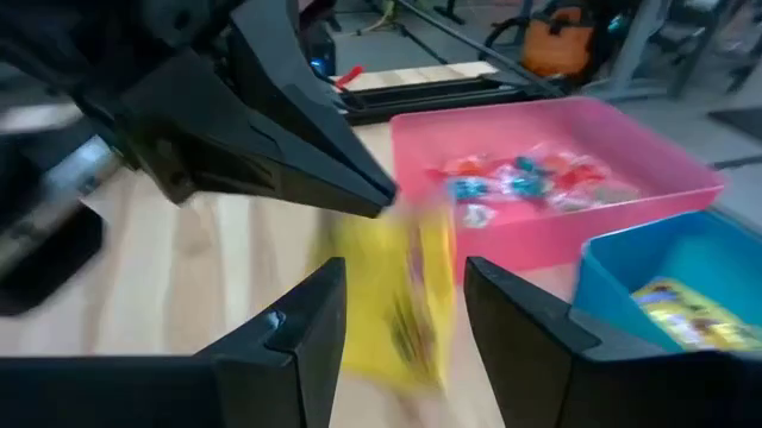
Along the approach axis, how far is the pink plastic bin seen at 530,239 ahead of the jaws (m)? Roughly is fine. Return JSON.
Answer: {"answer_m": 0.18}
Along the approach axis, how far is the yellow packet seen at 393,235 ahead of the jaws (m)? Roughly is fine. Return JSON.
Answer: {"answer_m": 0.04}
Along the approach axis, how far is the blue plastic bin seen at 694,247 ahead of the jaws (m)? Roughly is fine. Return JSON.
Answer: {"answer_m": 0.18}
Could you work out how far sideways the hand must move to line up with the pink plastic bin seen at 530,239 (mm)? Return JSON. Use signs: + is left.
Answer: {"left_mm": -106}
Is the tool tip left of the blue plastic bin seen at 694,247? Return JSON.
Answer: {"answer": true}
